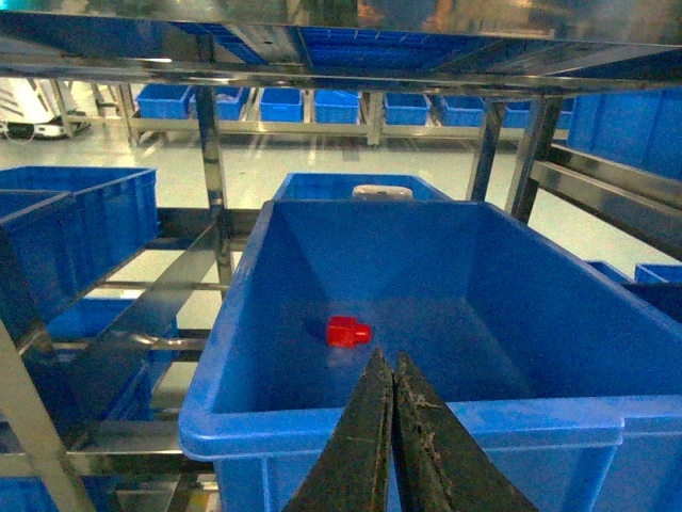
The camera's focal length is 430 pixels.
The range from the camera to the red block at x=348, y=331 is 57.9 centimetres.
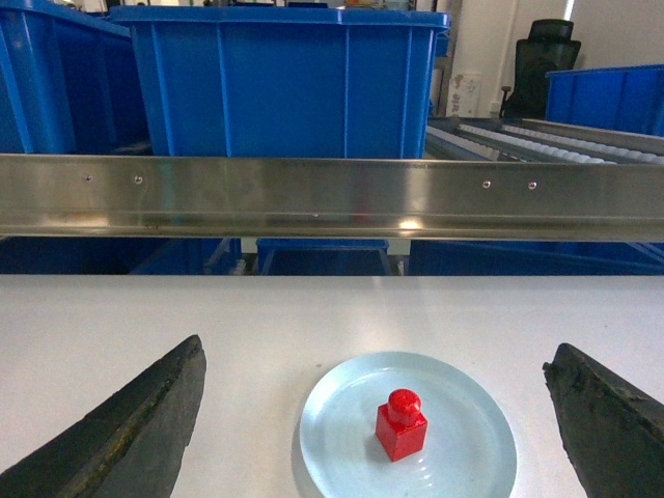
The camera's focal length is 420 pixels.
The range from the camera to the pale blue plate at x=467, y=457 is 34.4 centimetres.
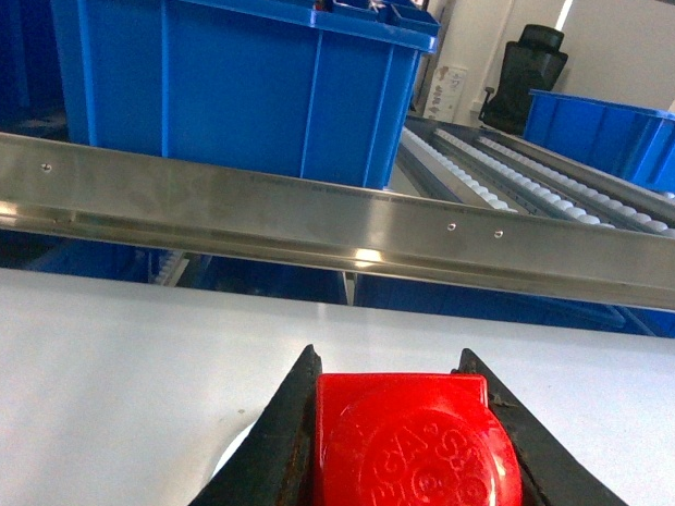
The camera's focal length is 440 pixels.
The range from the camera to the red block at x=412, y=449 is 6.3 centimetres.
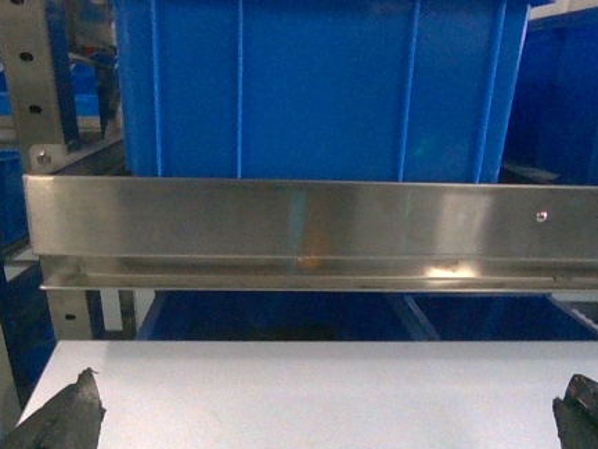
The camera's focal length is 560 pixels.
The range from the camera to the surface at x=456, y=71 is 45.4 centimetres.
